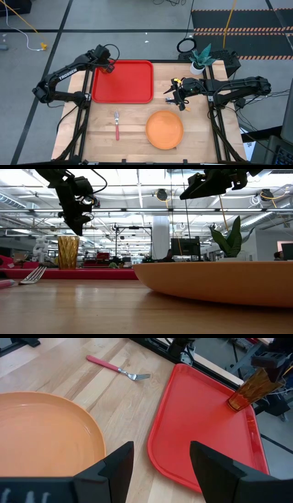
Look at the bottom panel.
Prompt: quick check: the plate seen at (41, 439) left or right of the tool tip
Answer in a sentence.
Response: From the hand's current position, the plate seen at (41, 439) is to the left.

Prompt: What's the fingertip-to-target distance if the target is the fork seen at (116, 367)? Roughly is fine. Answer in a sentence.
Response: Measured from the fingertips, the fork seen at (116, 367) is 379 mm away.

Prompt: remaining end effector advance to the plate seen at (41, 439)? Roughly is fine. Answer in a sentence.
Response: In the gripper's forward direction, the gap from the tips to the plate seen at (41, 439) measures 139 mm.

